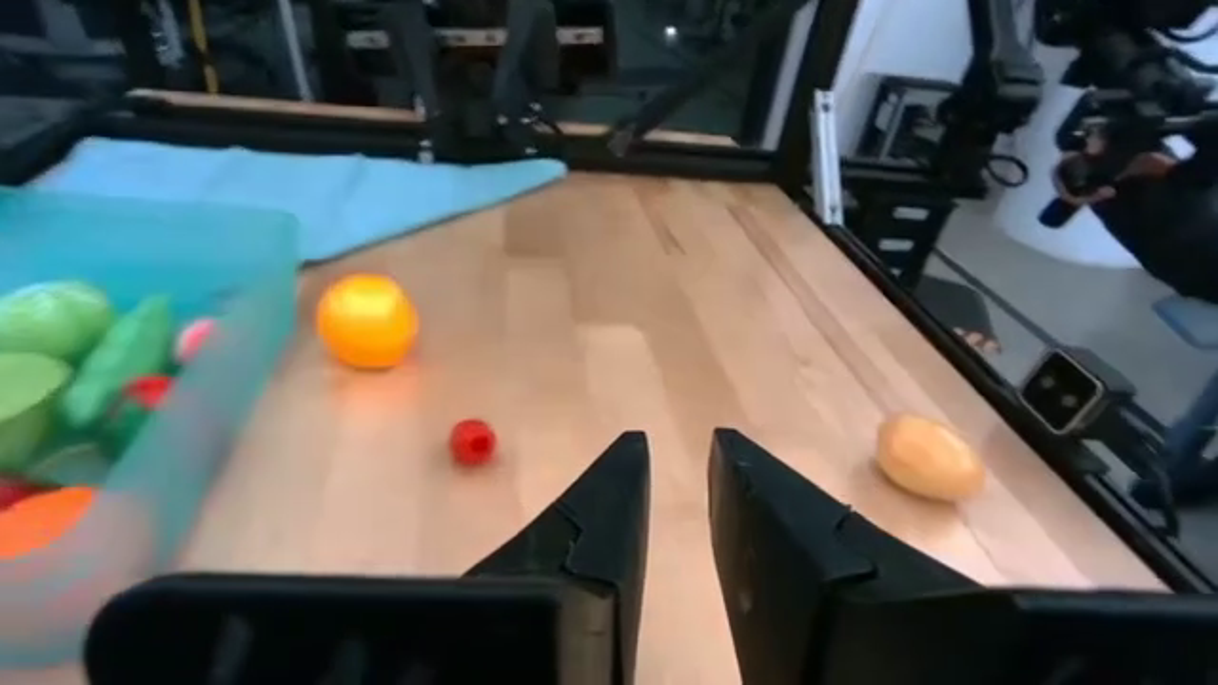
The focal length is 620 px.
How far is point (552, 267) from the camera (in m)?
0.51
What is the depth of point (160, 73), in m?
1.72
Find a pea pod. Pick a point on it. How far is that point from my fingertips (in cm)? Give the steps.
Where the fingertips would meet: at (672, 456), depth ~ 11.0 cm
Pea pod: at (128, 354), depth ~ 30.9 cm
Ahead = object depth - fingertip depth = 30.9 - 11.0 = 19.9 cm
Right of the fingertips ~ -25.7 cm
Down from the fingertips ~ -1.6 cm
Total distance = sqrt(ahead**2 + right**2 + down**2) = sqrt(19.9**2 + (-25.7)**2 + (-1.6)**2) = 32.5 cm
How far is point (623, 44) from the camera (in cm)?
42.4
